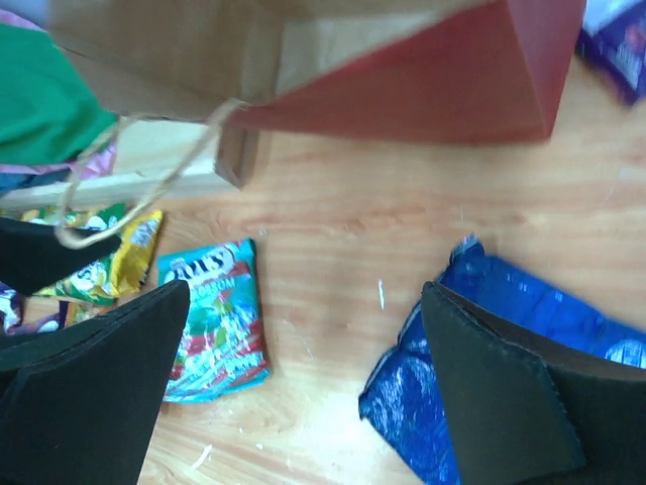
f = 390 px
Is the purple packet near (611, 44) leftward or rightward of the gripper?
Should be right.

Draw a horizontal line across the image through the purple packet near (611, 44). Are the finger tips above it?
No.

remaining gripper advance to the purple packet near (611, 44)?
That'd be 24.7 cm.

